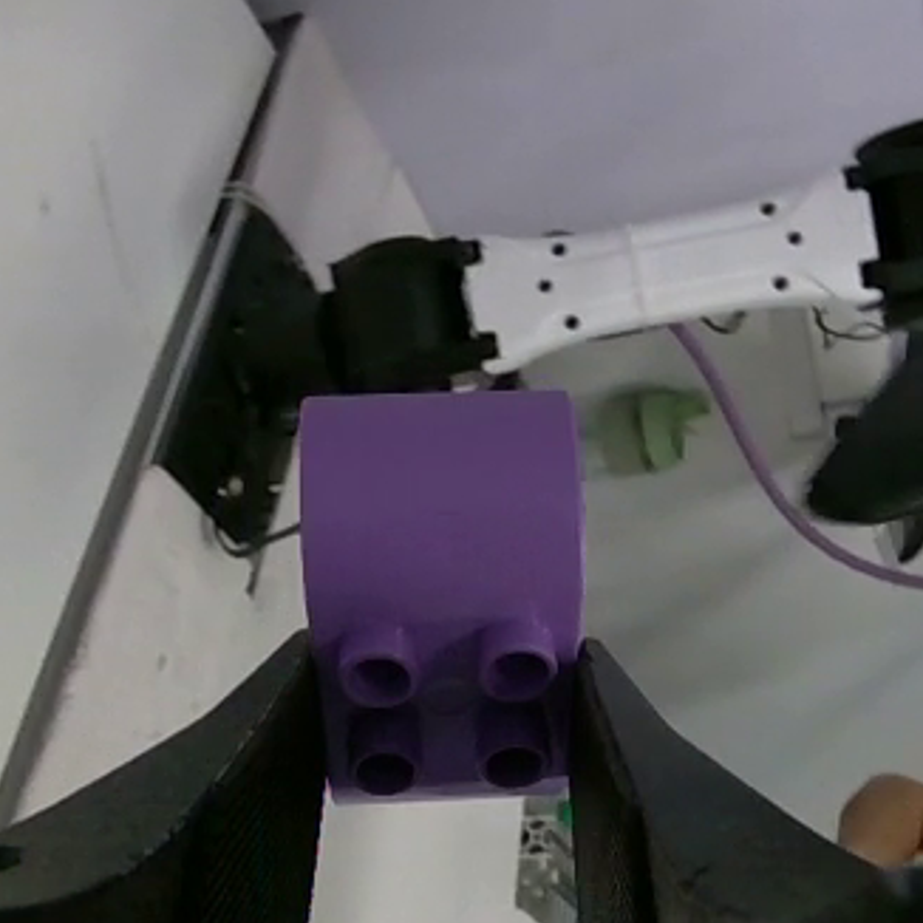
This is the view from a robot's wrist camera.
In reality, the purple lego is 3.1 centimetres wide.
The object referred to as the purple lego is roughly 4.9 centimetres long.
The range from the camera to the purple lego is 12.3 centimetres.
